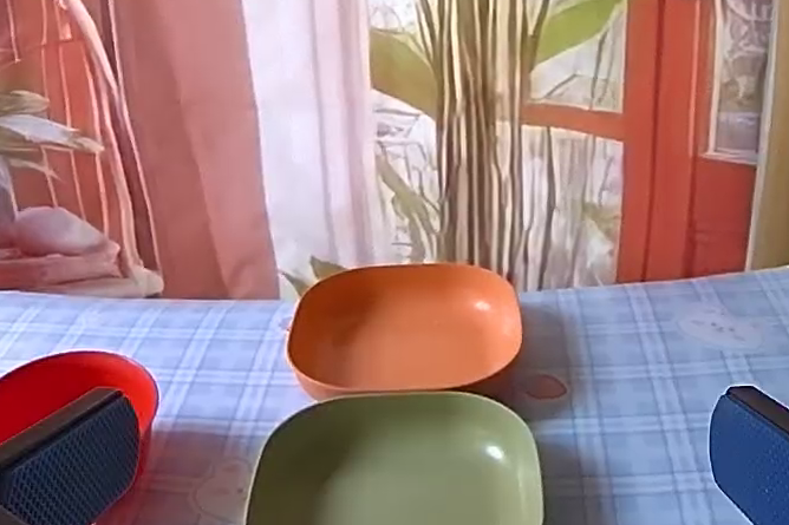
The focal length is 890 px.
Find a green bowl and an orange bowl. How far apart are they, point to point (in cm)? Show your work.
Green bowl: at (370, 493), depth: about 46.4 cm
Orange bowl: at (436, 322), depth: about 61.2 cm
Offset across the image: about 8.2 cm
Depth offset = 61.2 - 46.4 = 14.8 cm
Straight-line distance = sqrt(offset across the image^2 + depth offset^2) = sqrt(8.2^2 + 14.8^2) = 16.9 cm
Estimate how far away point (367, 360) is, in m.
0.580
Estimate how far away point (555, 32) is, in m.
0.631
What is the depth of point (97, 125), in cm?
71.0
